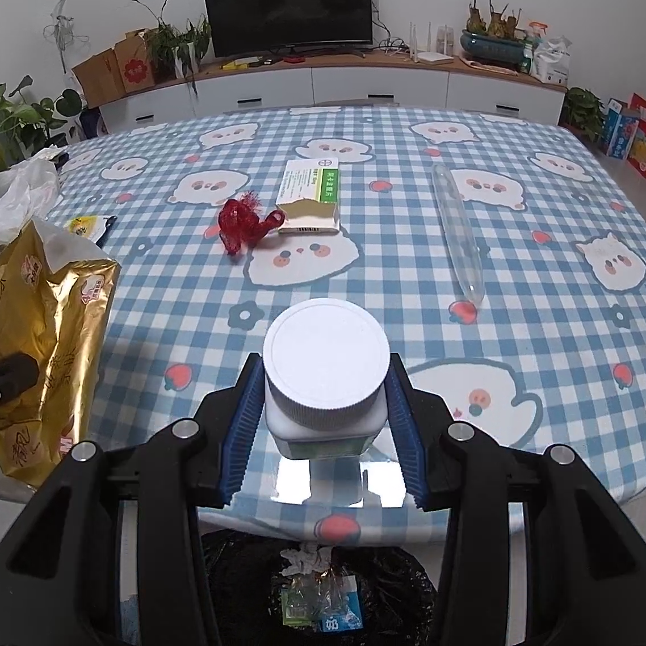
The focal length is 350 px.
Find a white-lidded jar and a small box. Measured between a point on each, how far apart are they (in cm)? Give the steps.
White-lidded jar: at (326, 355), depth ≈ 9.7 cm
Small box: at (307, 198), depth ≈ 33.5 cm
Offset across the image ≈ 10.0 cm
Depth offset = 33.5 - 9.7 = 23.8 cm
Total distance = √(offset across the image² + depth offset²) = √(10.0² + 23.8²) = 25.8 cm
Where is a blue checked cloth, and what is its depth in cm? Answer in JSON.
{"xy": [584, 347], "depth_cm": 22.8}
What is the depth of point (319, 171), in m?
0.371
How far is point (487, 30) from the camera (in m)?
1.124
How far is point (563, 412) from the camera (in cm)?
19.6
